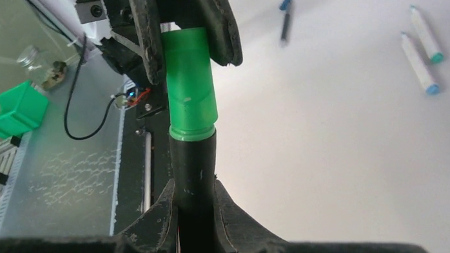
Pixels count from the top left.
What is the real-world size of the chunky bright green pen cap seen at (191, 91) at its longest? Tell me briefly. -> around 0.03m
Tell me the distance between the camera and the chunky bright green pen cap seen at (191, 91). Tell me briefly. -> Around 0.08m.
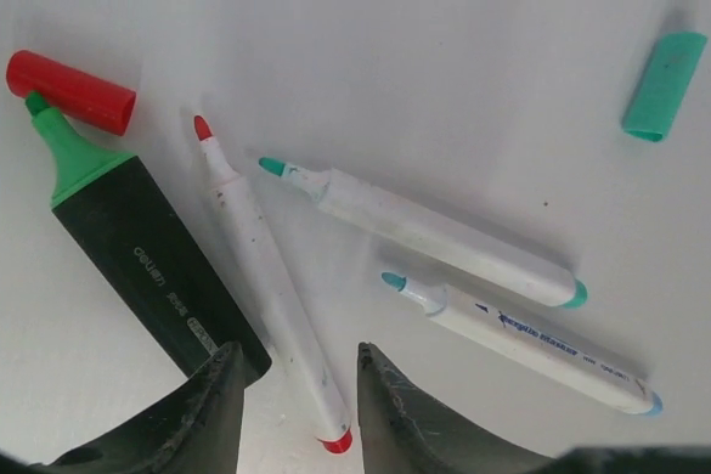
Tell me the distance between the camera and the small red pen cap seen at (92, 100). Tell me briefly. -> Around 0.14m.
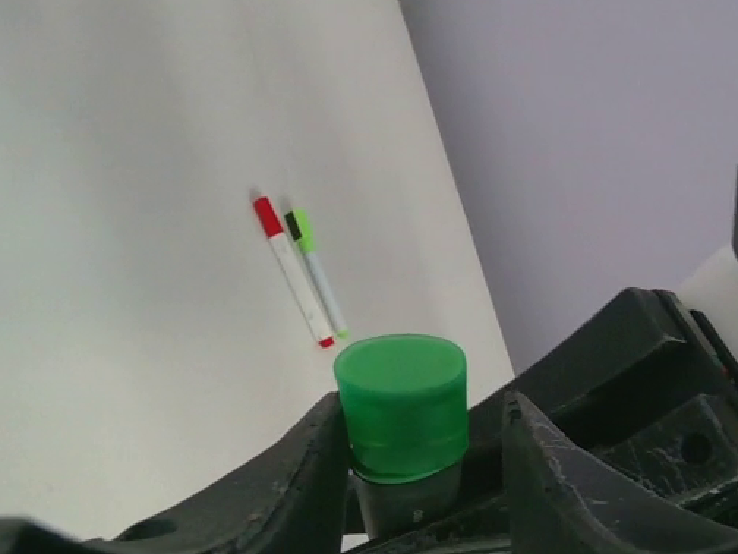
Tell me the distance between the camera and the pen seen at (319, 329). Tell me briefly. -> Around 0.48m.
